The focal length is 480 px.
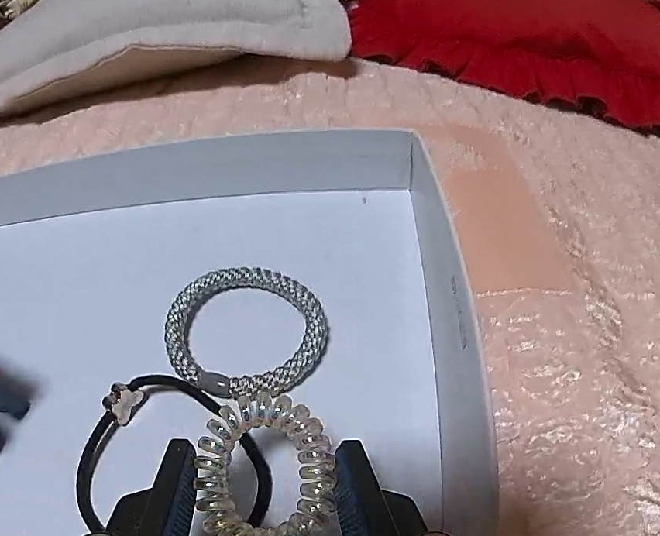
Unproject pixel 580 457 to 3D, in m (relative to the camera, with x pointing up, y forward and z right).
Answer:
(-0.056, 0.130, 0.083)

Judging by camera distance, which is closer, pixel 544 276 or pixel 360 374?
pixel 360 374

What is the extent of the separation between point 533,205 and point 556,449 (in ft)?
0.417

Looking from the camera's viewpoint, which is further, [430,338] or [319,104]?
[319,104]

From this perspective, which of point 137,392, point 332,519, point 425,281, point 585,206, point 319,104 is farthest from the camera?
point 319,104

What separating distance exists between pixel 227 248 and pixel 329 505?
0.125 meters

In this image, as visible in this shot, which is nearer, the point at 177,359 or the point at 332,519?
the point at 332,519

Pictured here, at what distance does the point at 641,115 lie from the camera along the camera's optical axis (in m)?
0.280

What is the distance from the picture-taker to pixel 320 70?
338 millimetres

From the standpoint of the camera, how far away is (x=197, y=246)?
0.687 ft

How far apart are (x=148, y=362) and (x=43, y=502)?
0.065 metres

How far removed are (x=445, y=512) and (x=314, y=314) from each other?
8.2 cm

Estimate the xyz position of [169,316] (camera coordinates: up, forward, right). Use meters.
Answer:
(-0.018, 0.172, -0.060)

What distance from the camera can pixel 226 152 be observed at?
22.2 centimetres

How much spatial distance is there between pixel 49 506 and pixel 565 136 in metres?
0.331

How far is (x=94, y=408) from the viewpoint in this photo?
0.151 m

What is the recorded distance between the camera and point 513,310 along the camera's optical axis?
0.573 ft

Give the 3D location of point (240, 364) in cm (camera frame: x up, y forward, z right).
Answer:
(-3.3, 16.1, -3.1)

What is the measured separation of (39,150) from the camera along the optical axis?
0.316 metres

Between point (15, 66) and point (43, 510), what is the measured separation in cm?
38.7

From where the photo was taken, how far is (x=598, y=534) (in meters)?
0.111

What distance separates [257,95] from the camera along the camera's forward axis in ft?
1.067

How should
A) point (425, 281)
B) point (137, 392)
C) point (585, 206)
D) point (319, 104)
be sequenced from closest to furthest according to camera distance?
point (137, 392) < point (425, 281) < point (585, 206) < point (319, 104)
